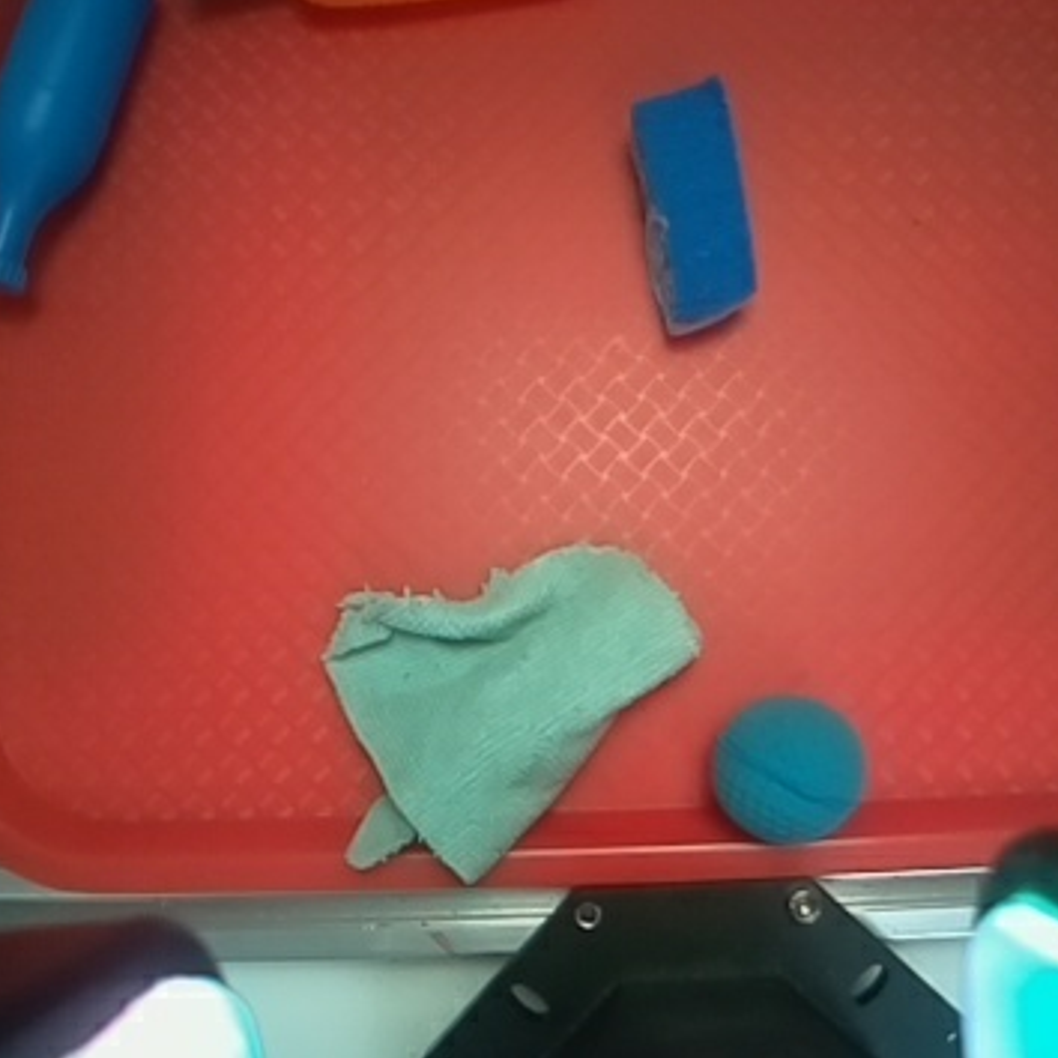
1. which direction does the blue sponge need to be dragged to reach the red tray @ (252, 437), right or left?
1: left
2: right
1: left
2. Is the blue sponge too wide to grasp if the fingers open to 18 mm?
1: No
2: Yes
2: Yes
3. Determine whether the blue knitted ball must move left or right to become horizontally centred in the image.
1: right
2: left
2: left
